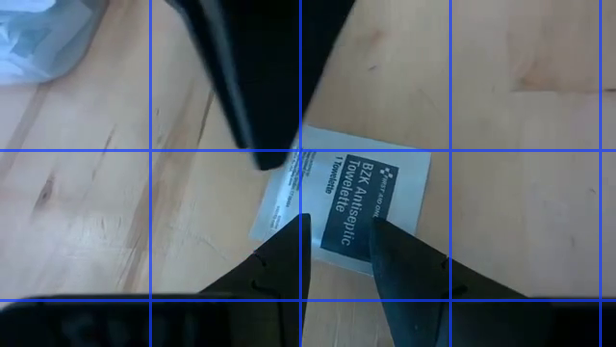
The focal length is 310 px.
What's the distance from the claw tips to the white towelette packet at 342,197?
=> Roughly 13 millimetres.
